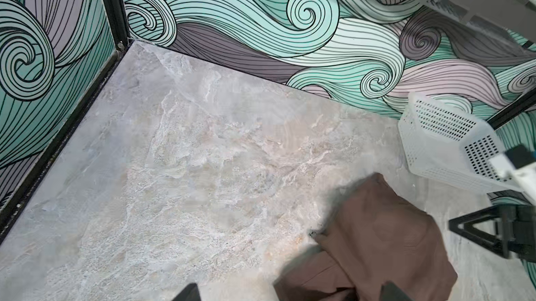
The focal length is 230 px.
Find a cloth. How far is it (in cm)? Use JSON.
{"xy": [380, 241], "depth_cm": 43.4}
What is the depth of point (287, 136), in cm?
59.0
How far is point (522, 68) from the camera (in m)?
0.69
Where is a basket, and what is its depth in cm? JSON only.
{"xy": [450, 142], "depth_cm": 83.4}
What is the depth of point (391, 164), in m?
0.67
